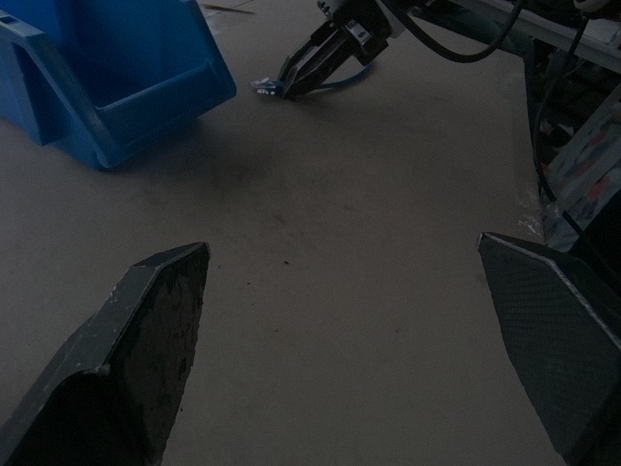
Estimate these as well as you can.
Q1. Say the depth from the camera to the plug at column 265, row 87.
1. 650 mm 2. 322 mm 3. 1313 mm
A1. 2

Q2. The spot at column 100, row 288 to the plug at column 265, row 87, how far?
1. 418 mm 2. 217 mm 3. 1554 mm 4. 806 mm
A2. 2

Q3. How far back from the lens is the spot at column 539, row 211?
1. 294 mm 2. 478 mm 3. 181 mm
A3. 1

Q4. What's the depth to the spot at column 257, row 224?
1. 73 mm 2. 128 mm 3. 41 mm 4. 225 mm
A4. 4

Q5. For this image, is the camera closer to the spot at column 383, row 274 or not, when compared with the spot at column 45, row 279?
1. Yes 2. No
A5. 2

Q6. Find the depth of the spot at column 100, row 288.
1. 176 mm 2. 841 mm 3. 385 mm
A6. 1

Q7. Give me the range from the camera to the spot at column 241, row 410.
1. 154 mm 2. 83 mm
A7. 1

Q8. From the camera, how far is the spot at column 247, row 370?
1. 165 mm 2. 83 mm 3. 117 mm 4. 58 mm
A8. 1

